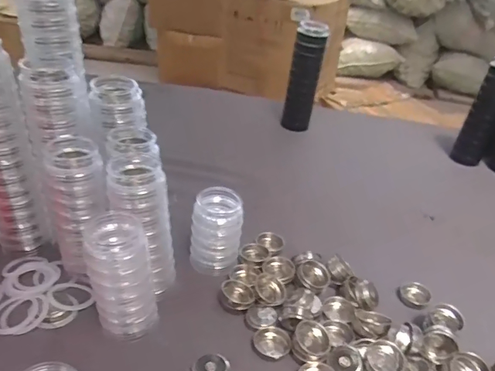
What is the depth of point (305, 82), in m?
0.982
